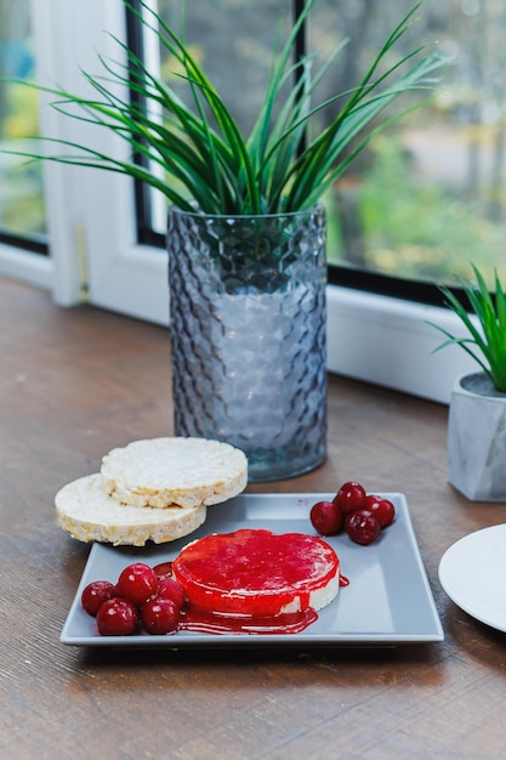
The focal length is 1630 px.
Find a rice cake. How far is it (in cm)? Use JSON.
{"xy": [118, 517], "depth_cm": 96.8}
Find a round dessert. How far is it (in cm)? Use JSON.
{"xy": [257, 573], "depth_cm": 89.4}
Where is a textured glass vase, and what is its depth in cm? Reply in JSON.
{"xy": [250, 336], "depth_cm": 106.5}
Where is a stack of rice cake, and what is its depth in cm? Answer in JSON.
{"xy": [152, 491], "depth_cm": 97.1}
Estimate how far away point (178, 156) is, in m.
1.05
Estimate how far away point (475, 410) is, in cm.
102.7
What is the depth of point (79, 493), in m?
1.01
